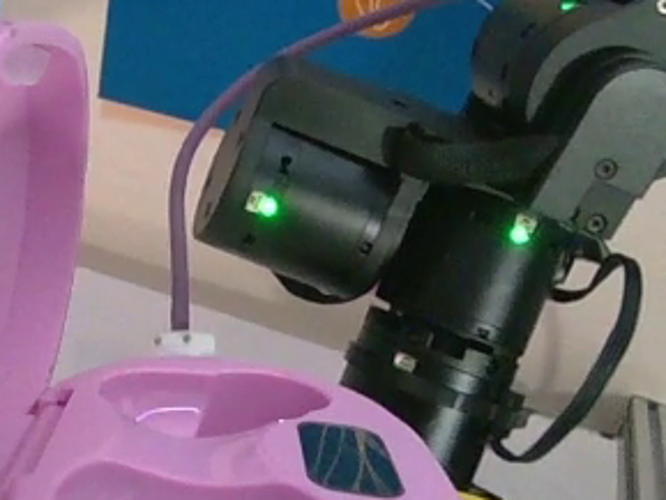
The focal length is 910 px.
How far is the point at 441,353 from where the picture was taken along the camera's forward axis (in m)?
0.312

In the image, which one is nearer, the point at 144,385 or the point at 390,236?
the point at 144,385

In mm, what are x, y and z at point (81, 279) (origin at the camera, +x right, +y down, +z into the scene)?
(-209, 25, 735)

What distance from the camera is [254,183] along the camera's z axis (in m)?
0.285

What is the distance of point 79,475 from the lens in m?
0.069

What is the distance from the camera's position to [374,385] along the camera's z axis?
0.318 meters

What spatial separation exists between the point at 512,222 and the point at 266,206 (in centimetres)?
8.2

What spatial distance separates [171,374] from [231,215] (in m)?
0.200

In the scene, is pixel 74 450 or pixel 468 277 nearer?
pixel 74 450

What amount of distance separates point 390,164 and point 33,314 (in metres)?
0.206

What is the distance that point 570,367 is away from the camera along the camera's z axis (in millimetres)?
762

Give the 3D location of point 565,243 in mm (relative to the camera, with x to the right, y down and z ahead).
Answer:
(77, -3, 316)

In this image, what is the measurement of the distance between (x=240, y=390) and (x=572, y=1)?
0.784 feet

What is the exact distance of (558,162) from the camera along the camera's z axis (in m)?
0.273

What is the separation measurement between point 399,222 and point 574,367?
504 mm

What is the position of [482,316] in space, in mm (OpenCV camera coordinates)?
(49, 22, 310)

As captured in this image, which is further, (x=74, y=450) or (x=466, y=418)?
(x=466, y=418)

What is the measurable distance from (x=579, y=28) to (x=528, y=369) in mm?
531

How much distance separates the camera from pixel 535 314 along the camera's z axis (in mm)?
322

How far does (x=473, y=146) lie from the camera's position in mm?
286

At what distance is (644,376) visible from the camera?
2.458 ft
